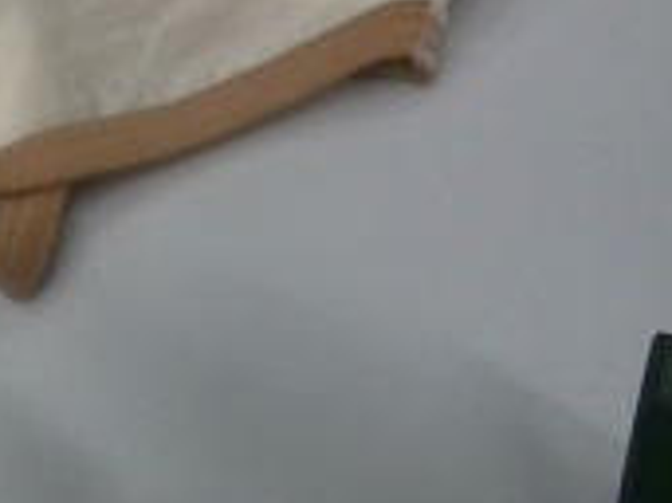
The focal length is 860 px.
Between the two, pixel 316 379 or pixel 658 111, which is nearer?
pixel 316 379

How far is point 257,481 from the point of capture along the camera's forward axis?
0.130 meters

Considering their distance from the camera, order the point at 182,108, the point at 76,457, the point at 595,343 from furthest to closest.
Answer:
the point at 182,108 → the point at 595,343 → the point at 76,457

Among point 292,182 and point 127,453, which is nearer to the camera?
point 127,453

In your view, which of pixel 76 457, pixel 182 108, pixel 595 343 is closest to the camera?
pixel 76 457

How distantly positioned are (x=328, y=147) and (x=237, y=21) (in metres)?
0.041

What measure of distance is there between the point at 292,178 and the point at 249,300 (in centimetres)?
3.1

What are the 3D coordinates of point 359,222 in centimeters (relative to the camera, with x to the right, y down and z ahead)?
(0.4, -0.5, 16.6)

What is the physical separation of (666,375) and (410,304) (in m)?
0.066

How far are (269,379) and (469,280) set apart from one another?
4.2cm

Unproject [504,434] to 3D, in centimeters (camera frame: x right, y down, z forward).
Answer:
(2.6, 2.9, 14.0)

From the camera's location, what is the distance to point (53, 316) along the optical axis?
0.146 metres

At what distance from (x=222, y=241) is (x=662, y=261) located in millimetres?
79

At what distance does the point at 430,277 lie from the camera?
159 millimetres

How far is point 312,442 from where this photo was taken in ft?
0.444

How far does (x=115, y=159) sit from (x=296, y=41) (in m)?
0.052

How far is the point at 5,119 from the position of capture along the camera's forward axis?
0.532 feet

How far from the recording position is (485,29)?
207mm

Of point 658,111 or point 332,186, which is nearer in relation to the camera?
point 332,186

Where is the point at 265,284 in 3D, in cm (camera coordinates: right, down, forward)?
(-1.3, 0.6, 15.5)

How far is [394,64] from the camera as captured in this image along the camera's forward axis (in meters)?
0.197

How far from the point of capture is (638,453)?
9.5 cm

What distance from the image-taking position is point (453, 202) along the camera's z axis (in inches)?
6.76
